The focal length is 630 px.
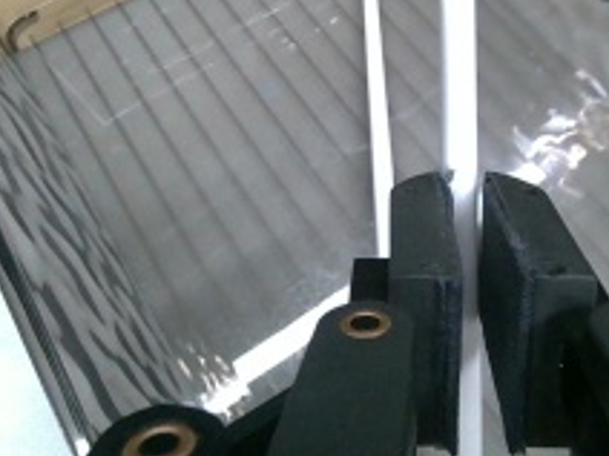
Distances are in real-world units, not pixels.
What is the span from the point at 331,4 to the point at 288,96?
40 mm

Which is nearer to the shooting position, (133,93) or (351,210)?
(351,210)

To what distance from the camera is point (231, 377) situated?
0.568 feet

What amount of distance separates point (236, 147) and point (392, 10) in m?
0.072

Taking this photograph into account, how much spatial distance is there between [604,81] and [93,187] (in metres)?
0.164

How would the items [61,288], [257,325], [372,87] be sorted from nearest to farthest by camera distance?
[61,288] → [257,325] → [372,87]

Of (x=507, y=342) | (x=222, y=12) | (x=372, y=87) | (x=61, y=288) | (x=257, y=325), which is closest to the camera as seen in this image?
(x=507, y=342)

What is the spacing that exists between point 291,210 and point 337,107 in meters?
0.038

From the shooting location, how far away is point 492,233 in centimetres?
8.9

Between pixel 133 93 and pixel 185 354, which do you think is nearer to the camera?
pixel 185 354

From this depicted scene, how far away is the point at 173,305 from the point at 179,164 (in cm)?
4.5

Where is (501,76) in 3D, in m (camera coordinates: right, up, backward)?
(0.063, 0.049, -0.192)

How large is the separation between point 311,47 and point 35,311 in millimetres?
135

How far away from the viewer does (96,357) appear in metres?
0.117

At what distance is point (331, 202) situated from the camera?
7.35 inches

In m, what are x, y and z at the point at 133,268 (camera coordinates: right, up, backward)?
(-0.048, -0.011, -0.190)

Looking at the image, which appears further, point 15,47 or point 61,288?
point 15,47

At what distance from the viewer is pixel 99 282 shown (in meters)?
0.155

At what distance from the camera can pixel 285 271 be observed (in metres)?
0.181

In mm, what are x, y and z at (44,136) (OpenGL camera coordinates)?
(-79, 29, -206)

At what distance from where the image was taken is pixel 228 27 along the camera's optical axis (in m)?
0.218

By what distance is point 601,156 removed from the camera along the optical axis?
17.6 cm

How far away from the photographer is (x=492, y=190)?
3.73 inches
